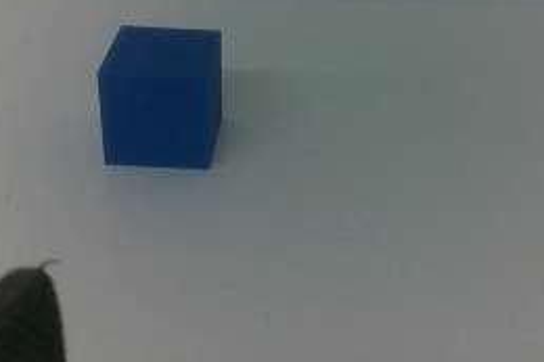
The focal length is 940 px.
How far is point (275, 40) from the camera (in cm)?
58.0
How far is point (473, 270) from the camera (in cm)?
39.9
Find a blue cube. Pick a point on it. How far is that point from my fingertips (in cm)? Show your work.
Where the fingertips would meet: at (360, 318), depth ≈ 11.9 cm
Blue cube: at (157, 97), depth ≈ 43.6 cm
Forward = object depth - fingertip depth = 43.6 - 11.9 = 31.7 cm
Right of the fingertips ≈ -8.3 cm
Down from the fingertips ≈ -2.5 cm
Distance = √(forward² + right² + down²) = √(31.7² + (-8.3)² + (-2.5)²) = 32.9 cm
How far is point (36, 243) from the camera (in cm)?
40.4
